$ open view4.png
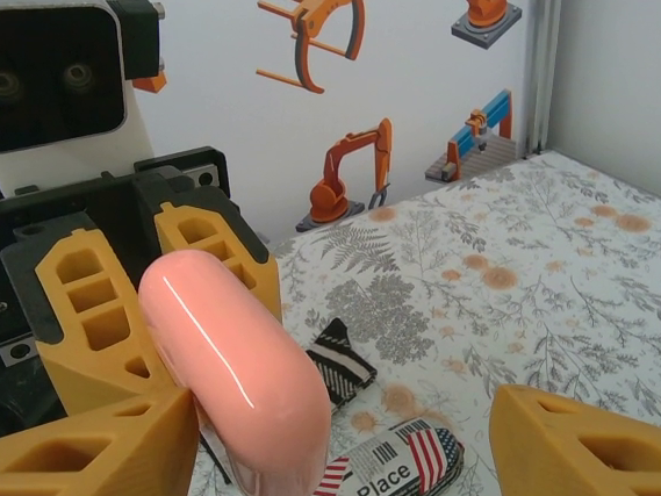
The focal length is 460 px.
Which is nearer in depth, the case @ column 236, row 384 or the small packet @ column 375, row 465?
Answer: The case
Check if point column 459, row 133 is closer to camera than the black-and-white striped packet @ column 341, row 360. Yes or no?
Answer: No
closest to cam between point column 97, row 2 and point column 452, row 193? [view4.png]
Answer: Point column 97, row 2
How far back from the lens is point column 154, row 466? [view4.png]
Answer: 7.6 cm
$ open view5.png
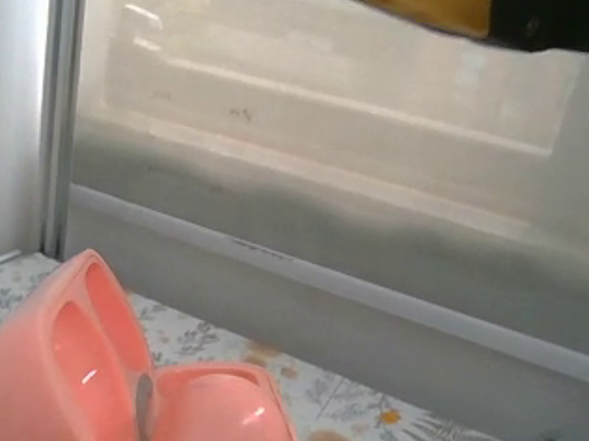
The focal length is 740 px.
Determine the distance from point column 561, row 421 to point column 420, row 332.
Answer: 17.6 cm
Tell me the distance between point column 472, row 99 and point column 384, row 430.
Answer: 34.6 cm
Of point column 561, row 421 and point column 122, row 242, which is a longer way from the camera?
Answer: Point column 122, row 242
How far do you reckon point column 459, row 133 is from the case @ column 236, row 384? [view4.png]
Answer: 78.0 cm
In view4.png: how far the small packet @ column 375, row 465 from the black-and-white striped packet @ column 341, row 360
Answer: 12.6 cm
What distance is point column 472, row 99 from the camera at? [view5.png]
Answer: 78.1 cm
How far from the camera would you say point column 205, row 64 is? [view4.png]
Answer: 60.3 cm
